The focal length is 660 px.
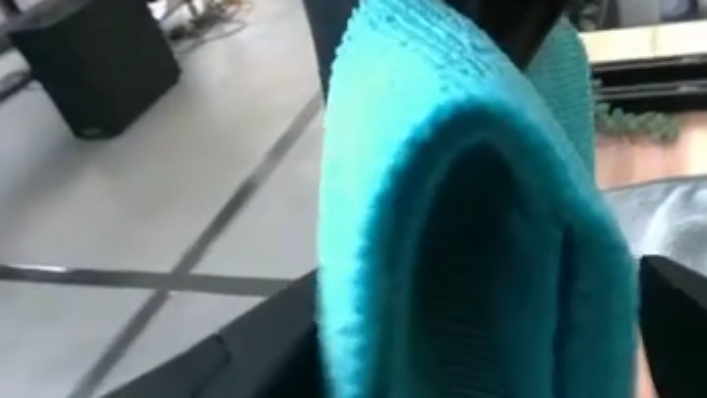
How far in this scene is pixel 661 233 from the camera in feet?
1.37

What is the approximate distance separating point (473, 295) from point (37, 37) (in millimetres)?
3199

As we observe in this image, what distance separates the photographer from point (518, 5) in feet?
0.41

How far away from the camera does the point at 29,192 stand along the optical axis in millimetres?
2954

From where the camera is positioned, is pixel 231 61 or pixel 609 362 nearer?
pixel 609 362

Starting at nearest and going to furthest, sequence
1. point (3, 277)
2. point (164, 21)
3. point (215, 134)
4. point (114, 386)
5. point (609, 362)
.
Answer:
point (609, 362), point (114, 386), point (3, 277), point (215, 134), point (164, 21)

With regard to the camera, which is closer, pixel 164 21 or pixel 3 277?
pixel 3 277

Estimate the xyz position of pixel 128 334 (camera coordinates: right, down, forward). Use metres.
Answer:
(-0.623, 0.379, 1.972)

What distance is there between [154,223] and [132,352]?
638 mm

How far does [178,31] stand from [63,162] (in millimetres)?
1274

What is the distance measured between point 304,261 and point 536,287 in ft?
6.28

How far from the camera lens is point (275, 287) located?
193.1cm

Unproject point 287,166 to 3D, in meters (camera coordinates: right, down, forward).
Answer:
(-0.231, -0.121, 2.476)

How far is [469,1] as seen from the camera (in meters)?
0.12

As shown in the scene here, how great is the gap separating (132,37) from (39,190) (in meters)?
0.81

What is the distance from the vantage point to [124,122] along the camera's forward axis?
10.377ft

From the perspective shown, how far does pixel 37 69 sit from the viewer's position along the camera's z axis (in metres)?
3.05

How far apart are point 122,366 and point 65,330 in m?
0.33

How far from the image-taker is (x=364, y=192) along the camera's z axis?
0.260 feet

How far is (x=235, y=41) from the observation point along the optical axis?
379.8 cm

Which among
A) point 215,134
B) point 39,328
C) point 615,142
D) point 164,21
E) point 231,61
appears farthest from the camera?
point 164,21

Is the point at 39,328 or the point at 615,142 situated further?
the point at 39,328

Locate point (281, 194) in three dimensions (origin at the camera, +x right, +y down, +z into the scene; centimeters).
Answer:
(-23.7, -1.6, 232.7)
